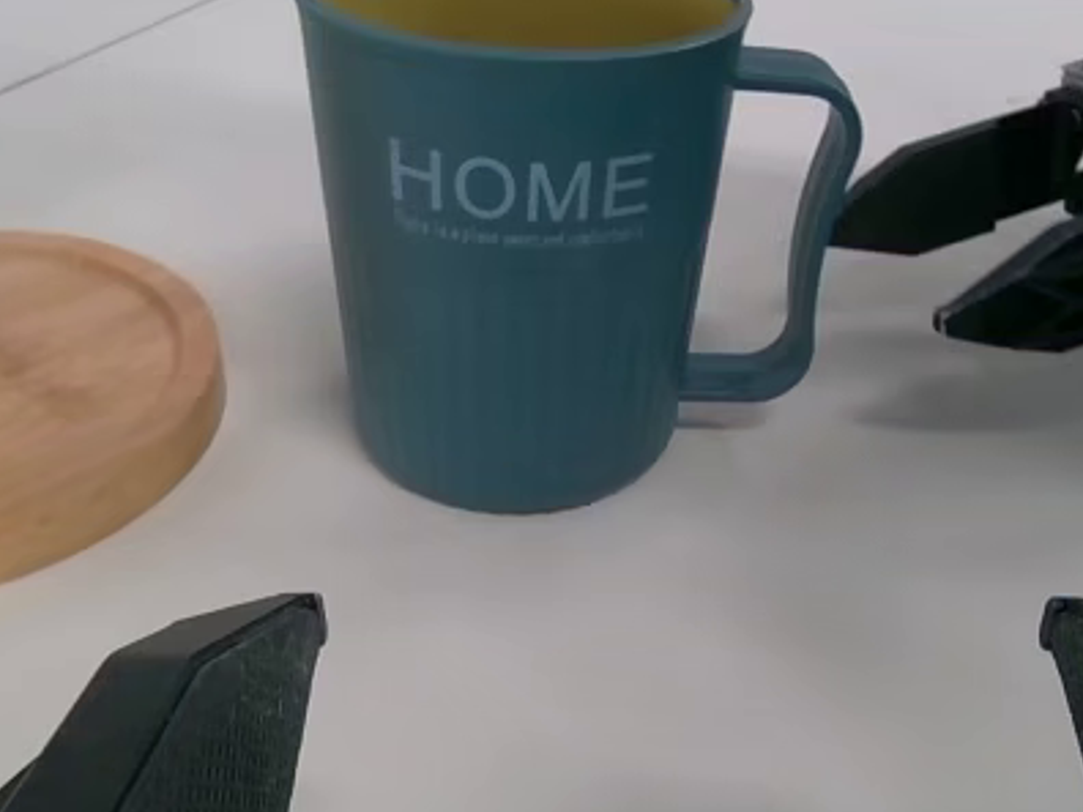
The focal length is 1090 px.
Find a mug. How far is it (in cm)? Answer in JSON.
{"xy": [518, 209], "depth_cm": 17.9}
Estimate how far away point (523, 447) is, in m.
0.21
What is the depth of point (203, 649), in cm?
8.0
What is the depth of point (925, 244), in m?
0.27
